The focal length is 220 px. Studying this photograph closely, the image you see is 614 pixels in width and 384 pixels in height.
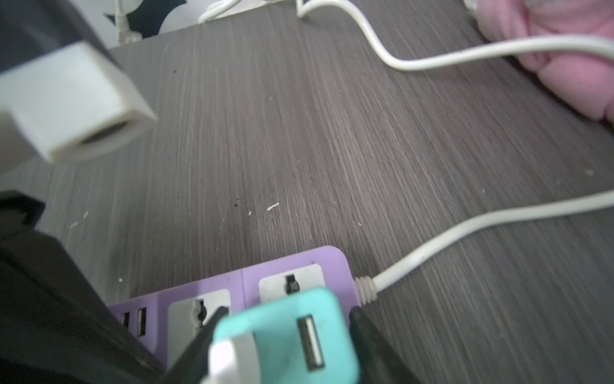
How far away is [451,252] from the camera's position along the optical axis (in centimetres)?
13.2

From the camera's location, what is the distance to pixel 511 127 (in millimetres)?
158

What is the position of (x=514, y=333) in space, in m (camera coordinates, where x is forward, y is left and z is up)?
(0.114, -0.116, -0.070)

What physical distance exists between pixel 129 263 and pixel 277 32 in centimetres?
24.8

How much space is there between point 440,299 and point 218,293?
0.124m

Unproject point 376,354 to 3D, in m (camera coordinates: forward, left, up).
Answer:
(0.067, -0.025, -0.047)

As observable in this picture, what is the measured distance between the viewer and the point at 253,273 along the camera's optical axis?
11.1 cm

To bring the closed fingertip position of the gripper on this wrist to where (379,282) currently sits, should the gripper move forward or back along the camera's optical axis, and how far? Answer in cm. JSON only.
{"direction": "forward", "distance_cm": 2.8}

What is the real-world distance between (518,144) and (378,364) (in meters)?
0.178

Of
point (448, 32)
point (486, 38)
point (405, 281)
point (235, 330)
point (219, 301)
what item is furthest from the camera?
point (448, 32)

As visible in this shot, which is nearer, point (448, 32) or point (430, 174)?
point (430, 174)

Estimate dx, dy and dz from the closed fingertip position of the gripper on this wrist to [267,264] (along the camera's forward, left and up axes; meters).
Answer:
(0.016, 0.016, 0.016)

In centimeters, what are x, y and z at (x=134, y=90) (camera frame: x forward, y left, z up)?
(7.0, 5.3, 3.1)

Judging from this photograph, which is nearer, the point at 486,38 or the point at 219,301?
the point at 219,301

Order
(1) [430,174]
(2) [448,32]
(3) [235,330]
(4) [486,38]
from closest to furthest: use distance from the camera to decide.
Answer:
(3) [235,330] → (1) [430,174] → (4) [486,38] → (2) [448,32]

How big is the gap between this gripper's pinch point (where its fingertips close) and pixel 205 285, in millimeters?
51

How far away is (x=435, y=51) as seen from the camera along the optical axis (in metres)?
0.194

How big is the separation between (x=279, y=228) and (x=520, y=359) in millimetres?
146

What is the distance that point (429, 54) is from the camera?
0.635 feet

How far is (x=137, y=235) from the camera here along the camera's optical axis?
16.2 cm

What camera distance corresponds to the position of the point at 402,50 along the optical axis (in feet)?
0.656

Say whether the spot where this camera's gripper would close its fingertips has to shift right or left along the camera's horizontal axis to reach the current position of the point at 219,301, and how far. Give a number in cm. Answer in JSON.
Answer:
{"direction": "left", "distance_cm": 4.0}

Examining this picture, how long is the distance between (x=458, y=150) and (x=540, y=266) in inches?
3.12

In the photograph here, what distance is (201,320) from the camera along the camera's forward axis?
4.19 inches

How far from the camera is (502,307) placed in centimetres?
11.9

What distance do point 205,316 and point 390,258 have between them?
0.110 metres

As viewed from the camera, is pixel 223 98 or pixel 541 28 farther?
pixel 223 98
